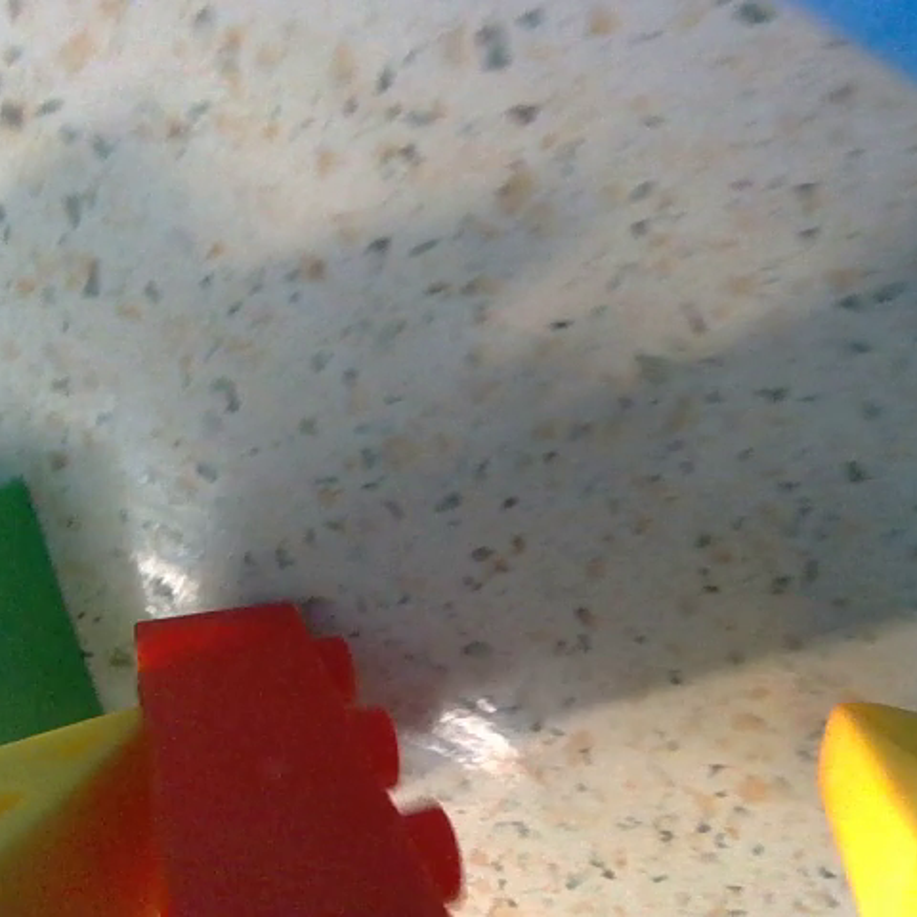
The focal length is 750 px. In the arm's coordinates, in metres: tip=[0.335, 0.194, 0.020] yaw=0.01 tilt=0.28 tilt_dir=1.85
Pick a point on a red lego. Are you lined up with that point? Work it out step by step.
Red lego: at (268, 765)
Spot straight below the gripper: (507, 709)
Offset right in the picture ~ -0.021 m
Offset up in the picture ~ 0.010 m (as if seen from straight overhead; perspective puts the point's pixel below the landing spot)
Picture right, in the arm's axes = (cos(yaw), sin(yaw)) = (cos(0.01), sin(0.01)) = (1.000, 0.010)
Picture up, in the arm's axes = (-sin(yaw), cos(yaw)) = (-0.010, 1.000)
Move = offset right * picture right + offset up * picture up = -0.021 * (1.000, 0.010) + 0.010 * (-0.010, 1.000) = (-0.021, 0.010) m
New position = tip + move = (0.335, 0.194) + (-0.021, 0.010) = (0.314, 0.204) m
Distance to move = sqrt((-0.021)**2 + 0.010**2) = 0.023 m
Lined up (within 0.02 m)? 0.023 >= 0.02, so no
